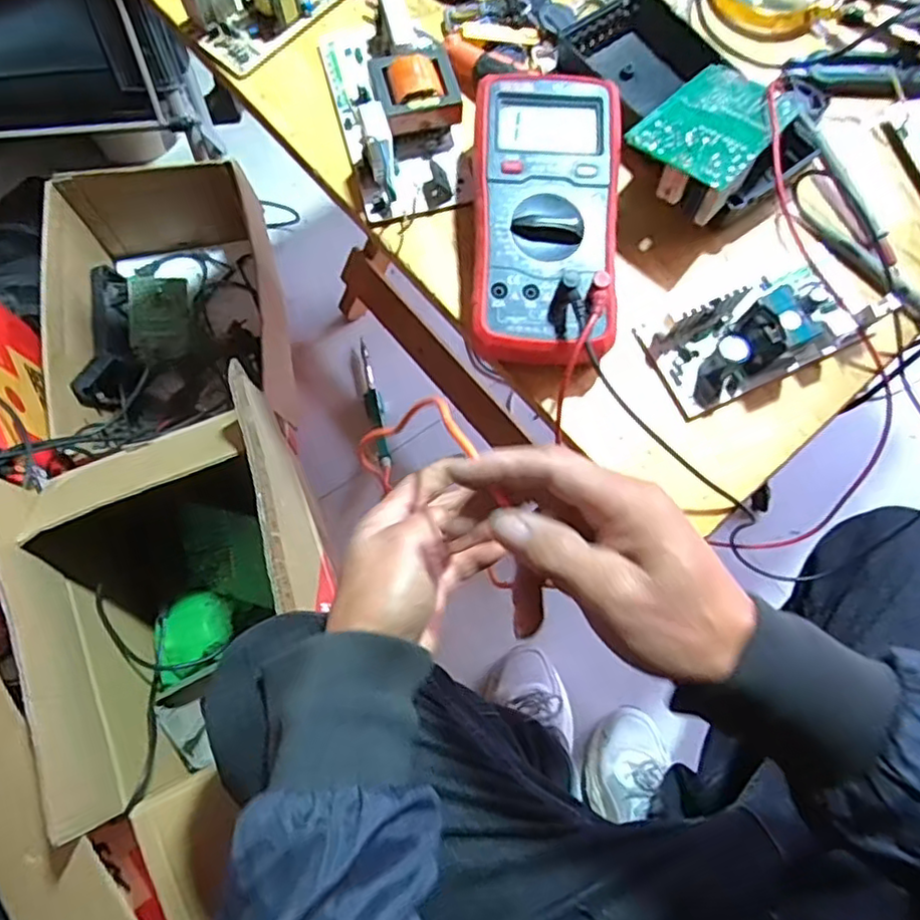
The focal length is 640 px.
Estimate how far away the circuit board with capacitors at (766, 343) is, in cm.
39.8
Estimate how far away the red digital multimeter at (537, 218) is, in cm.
39.6
